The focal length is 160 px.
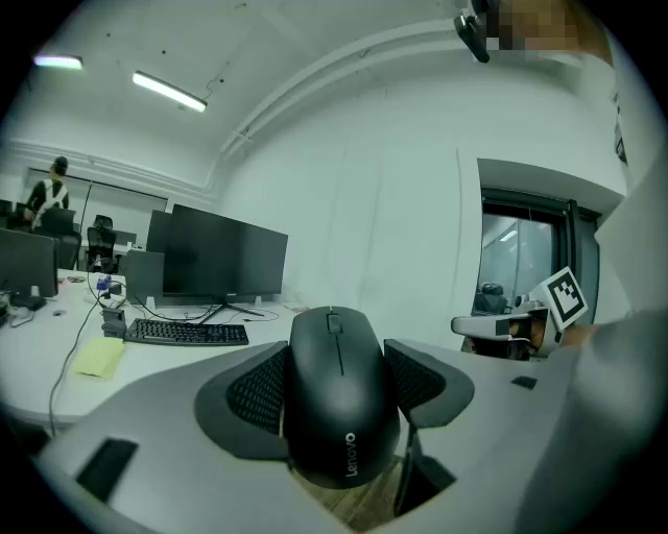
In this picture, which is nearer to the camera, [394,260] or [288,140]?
[394,260]

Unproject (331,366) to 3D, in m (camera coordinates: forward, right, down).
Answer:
(0.072, -0.002, 0.051)

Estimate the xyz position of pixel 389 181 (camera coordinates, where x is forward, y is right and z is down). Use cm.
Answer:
(85.7, 33.3, -51.7)

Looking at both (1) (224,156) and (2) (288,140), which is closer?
(2) (288,140)

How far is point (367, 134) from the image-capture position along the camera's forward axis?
38.55 inches

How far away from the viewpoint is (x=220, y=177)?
2359mm

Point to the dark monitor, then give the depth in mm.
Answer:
(224, 263), 618 mm

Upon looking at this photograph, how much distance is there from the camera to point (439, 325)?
2.101 feet

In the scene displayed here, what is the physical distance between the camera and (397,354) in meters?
0.072

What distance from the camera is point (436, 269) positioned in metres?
0.680

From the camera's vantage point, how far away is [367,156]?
960mm

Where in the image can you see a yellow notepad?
(97,357)

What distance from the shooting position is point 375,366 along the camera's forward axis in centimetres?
7.6

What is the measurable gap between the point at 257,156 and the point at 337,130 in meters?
1.605

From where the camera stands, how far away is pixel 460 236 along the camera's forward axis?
0.627m

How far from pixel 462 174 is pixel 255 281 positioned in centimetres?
122.8

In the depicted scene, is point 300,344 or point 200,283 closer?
point 300,344

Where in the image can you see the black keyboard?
[185,333]

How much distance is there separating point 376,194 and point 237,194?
2.324 meters

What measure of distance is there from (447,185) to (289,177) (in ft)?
4.520

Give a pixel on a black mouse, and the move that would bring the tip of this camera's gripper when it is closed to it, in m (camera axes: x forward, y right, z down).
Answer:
(341, 412), offset (-0.054, -0.005, 0.012)
